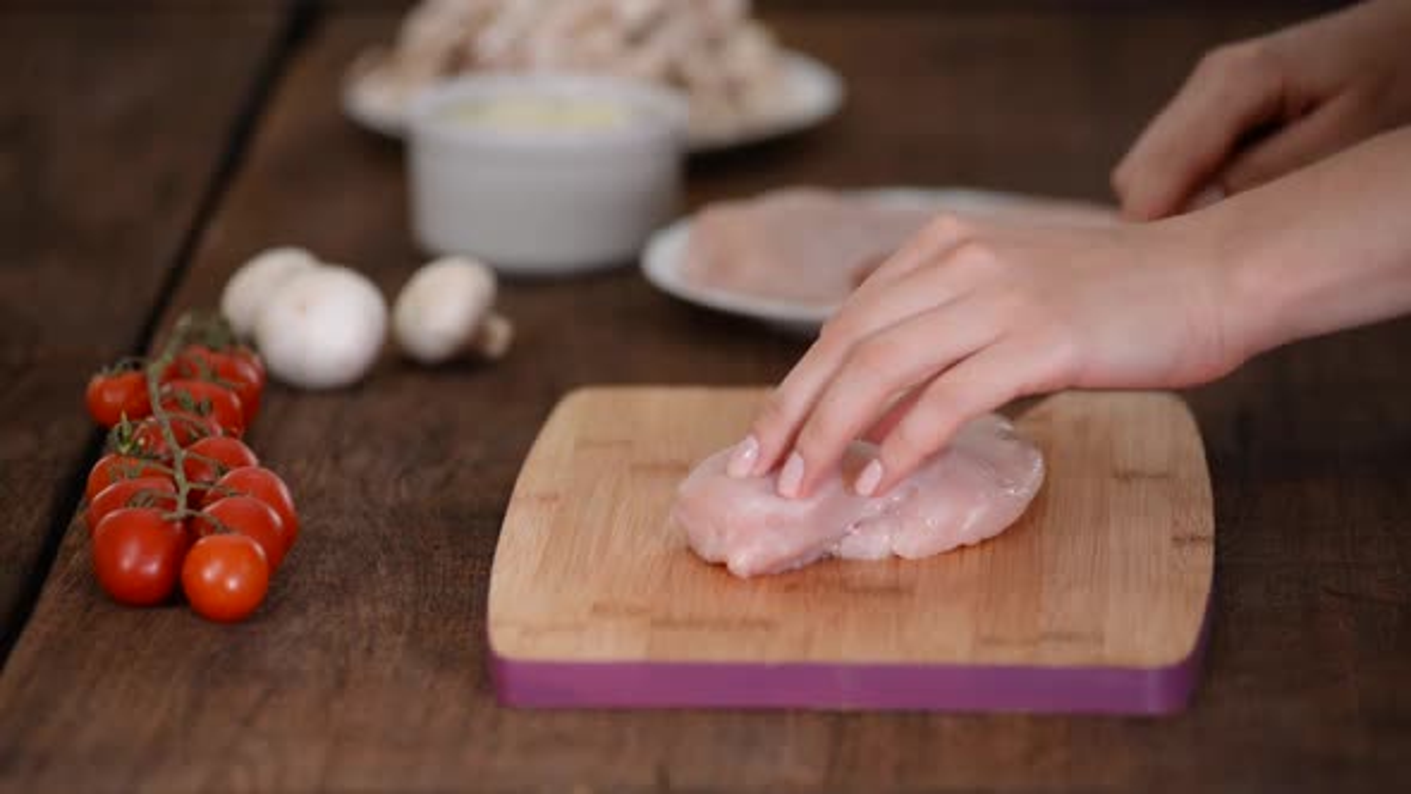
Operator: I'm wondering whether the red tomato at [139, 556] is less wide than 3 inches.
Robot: Yes.
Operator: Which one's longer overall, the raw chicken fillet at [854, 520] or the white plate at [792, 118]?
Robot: In real life, the white plate.
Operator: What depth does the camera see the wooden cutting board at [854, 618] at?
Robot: Roughly 41.1 inches.
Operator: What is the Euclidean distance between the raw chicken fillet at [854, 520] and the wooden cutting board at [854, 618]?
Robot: Somewhere around 2.0 inches.
